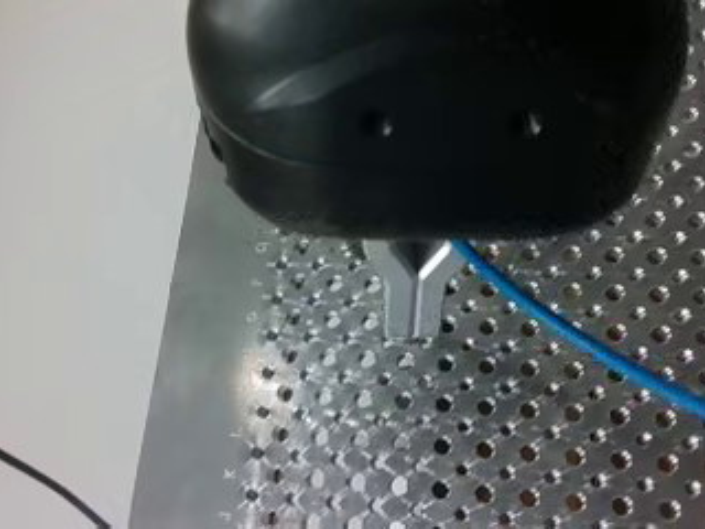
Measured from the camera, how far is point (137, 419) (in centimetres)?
35.2

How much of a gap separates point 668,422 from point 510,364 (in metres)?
0.074

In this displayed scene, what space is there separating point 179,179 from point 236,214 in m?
0.048

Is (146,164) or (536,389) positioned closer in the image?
(536,389)

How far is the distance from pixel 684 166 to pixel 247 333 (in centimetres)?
23.8

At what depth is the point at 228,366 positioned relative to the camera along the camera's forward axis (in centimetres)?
34.8

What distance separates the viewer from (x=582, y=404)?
310 mm

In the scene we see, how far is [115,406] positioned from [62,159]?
0.162 metres

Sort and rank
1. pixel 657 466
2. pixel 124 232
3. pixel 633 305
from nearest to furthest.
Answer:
pixel 657 466, pixel 633 305, pixel 124 232

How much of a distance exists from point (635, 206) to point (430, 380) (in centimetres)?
13.5

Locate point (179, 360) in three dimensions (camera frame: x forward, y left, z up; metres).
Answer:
(0.354, 0.091, -0.051)

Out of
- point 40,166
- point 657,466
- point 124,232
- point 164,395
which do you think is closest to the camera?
point 657,466

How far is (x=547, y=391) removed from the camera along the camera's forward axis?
0.318 m

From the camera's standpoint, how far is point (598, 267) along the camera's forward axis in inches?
13.00

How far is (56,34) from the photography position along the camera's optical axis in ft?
1.481

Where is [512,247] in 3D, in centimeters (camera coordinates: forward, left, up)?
(34.2, -8.2, 0.8)

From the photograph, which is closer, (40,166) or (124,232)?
(124,232)

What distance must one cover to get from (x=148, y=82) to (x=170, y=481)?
0.814 feet

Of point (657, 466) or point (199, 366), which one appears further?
point (199, 366)

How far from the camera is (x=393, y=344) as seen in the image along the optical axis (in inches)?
13.22

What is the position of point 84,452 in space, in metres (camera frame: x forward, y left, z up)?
(0.351, 0.140, -0.099)

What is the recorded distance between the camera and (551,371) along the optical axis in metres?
0.318

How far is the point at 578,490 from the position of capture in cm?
29.8
